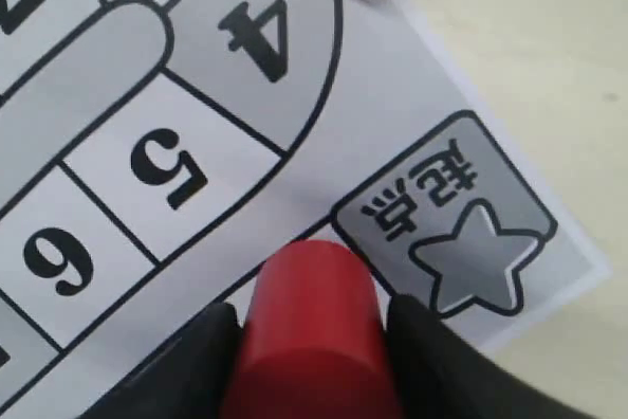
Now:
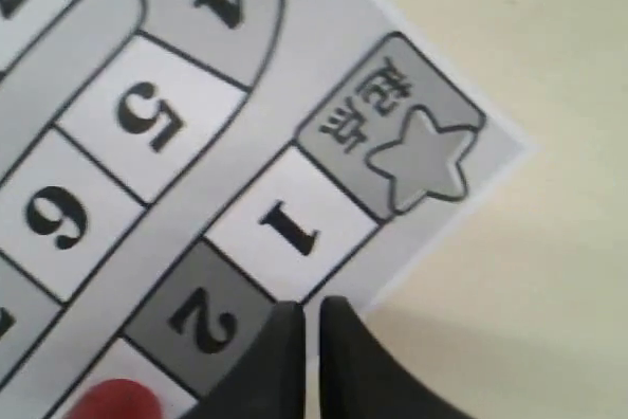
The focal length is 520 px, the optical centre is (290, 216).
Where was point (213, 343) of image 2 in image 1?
hidden
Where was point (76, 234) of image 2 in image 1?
[79, 282]
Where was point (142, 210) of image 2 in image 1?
[152, 267]
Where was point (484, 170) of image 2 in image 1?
[545, 285]
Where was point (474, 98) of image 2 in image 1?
[551, 201]
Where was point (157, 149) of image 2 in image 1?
[174, 205]
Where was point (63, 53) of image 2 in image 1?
[76, 84]
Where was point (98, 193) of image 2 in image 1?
[104, 243]
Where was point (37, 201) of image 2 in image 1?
[39, 241]
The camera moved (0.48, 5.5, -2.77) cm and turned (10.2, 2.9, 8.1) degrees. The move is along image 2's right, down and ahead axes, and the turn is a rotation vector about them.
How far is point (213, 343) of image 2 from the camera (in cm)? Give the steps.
Match in image 1: hidden, so can't triangulate
Depth by eye ≈ 19.4 cm
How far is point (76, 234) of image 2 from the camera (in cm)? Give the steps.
Match in image 1: (79, 282)
Lens distortion: small
Corrected for the turn = (79, 282) rotated by (-10.2, -2.9, -8.1) degrees = (56, 415)
Shift in y = 415 − 234 = 181 px
Pixels from centre = 415 − 216 = 199 px
Depth = (focal length × move down − pixels from centre × move ahead) ÷ shift = (520 × 5.5 − 199 × (-2.77)) ÷ 181 = (2860 − (-551.23)) ÷ 181 = 3411.23 ÷ 181 = 18.8 cm
